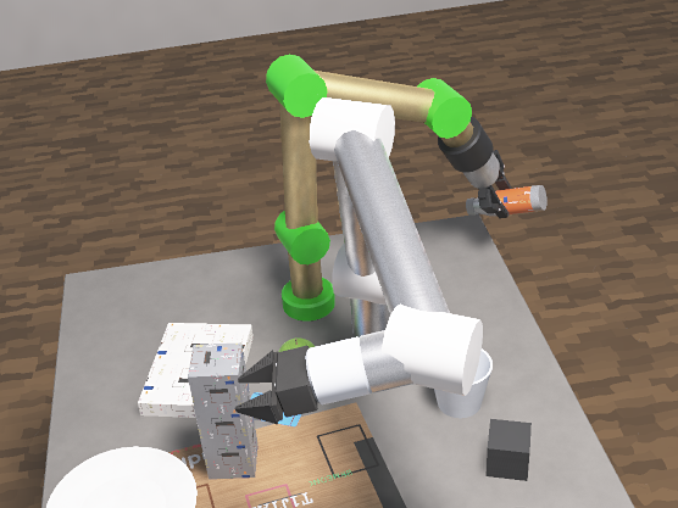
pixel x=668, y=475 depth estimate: 2.26 metres.
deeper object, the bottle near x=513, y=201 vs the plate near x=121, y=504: The bottle.
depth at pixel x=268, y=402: 0.98 metres.
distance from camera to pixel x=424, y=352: 0.96 metres.
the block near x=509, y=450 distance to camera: 1.28 metres.
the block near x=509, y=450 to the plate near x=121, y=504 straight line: 0.53 metres.
